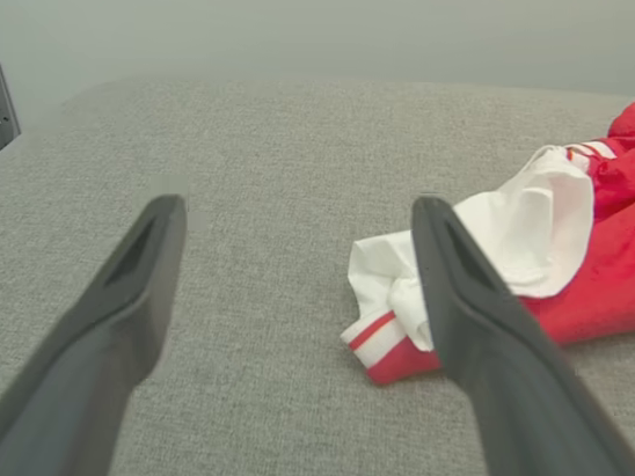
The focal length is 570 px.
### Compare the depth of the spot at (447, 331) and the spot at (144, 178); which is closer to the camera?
the spot at (447, 331)

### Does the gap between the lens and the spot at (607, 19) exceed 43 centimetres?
yep

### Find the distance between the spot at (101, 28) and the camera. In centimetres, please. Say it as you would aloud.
seventy-seven centimetres

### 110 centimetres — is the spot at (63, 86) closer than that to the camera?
yep

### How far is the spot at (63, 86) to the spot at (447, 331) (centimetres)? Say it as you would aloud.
eighty-nine centimetres

